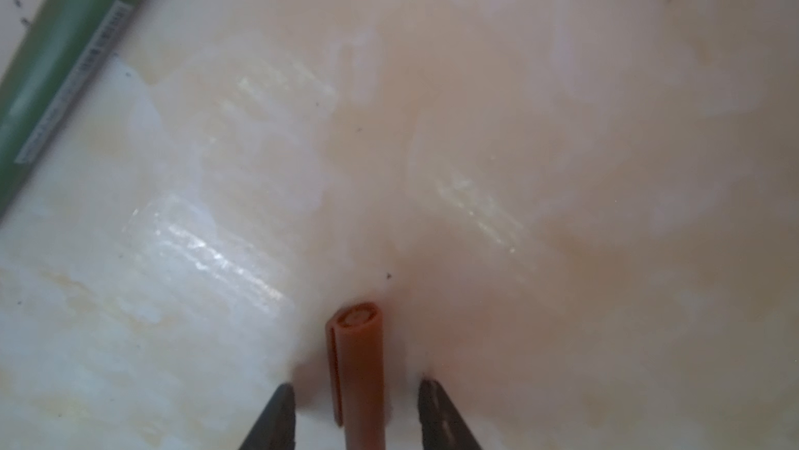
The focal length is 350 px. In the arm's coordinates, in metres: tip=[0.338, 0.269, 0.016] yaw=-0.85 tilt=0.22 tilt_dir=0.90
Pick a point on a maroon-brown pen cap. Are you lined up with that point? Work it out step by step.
Maroon-brown pen cap: at (356, 343)
Where the gripper would land: (355, 405)
Error right in the image ≈ 0.001 m
Error up in the image ≈ 0.022 m
Image right, in the arm's axes = (cos(yaw), sin(yaw)) = (cos(-0.85), sin(-0.85)) = (0.660, -0.751)
Image up, in the arm's axes = (-sin(yaw), cos(yaw)) = (0.751, 0.660)
Move = error right × image right + error up × image up = 0.001 × (0.660, -0.751) + 0.022 × (0.751, 0.660) = (0.017, 0.014) m
Target = tip + move = (0.338, 0.269) + (0.017, 0.014) = (0.355, 0.283) m
Distance to move = √(0.017² + 0.014²) = 0.022 m
Lined up (within 0.02 m)? 0.022 ≥ 0.02, so no
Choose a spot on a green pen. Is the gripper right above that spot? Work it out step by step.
Green pen: at (38, 86)
Where the gripper would land: (355, 405)
Error right in the image ≈ -0.067 m
Error up in the image ≈ 0.078 m
Image right, in the arm's axes = (cos(yaw), sin(yaw)) = (cos(-0.85), sin(-0.85)) = (0.660, -0.751)
Image up, in the arm's axes = (-sin(yaw), cos(yaw)) = (0.751, 0.660)
Move = error right × image right + error up × image up = -0.067 × (0.660, -0.751) + 0.078 × (0.751, 0.660) = (0.014, 0.102) m
Target = tip + move = (0.338, 0.269) + (0.014, 0.102) = (0.352, 0.371) m
Distance to move = √(0.014² + 0.102²) = 0.103 m
Lined up (within 0.02 m)? 0.103 ≥ 0.02, so no
